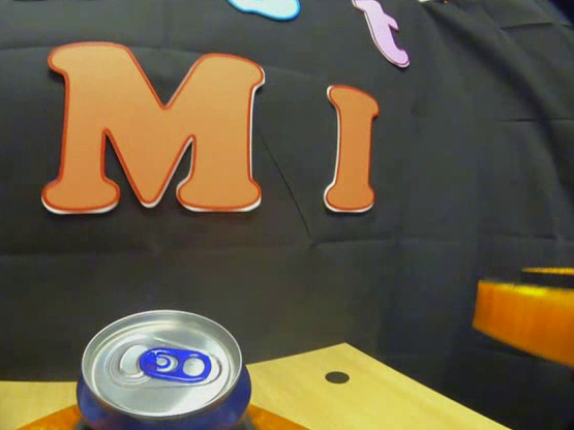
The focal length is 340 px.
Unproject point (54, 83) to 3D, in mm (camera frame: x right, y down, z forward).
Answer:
(-386, -291, 446)

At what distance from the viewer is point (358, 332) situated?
87.0 centimetres

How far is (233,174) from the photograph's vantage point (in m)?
0.631

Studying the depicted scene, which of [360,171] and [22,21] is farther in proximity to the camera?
[360,171]

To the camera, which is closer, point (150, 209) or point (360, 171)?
point (150, 209)

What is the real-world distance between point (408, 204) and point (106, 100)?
774 mm

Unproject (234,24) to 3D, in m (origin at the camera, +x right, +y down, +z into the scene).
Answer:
(-0.067, -0.468, 0.608)

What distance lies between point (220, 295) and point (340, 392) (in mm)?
343

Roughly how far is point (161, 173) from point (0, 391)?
0.591m

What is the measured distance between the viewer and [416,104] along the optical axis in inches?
34.24

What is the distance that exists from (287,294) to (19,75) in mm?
763

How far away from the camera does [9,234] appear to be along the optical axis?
1.436 ft

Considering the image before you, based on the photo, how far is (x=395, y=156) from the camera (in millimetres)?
840

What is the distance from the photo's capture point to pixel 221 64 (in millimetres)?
595

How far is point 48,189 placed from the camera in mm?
466

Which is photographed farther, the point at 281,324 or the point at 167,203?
the point at 281,324

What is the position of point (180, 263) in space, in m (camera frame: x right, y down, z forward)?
(-0.204, 0.106, 0.608)

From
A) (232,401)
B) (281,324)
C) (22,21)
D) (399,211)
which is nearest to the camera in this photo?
(232,401)

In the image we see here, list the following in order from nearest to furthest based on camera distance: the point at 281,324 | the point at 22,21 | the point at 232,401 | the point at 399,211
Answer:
1. the point at 232,401
2. the point at 22,21
3. the point at 281,324
4. the point at 399,211

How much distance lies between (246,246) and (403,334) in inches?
26.03

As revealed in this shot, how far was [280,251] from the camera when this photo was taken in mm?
711

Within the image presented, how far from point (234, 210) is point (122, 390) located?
0.569 m

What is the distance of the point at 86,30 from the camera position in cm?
46.7
